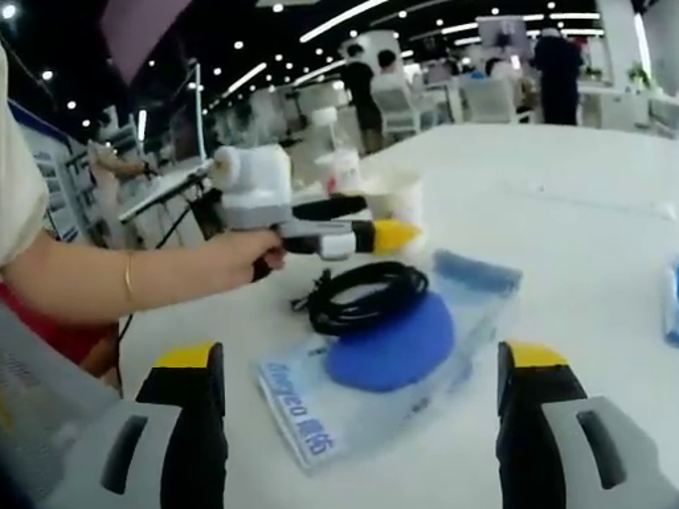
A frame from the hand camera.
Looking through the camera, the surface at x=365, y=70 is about 114 in away.
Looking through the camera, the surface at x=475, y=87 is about 76 in away.
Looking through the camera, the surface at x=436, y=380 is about 7 in away.
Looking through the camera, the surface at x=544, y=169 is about 16 in away.
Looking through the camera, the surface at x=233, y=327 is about 11 in away.
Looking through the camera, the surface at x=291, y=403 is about 7 in away.
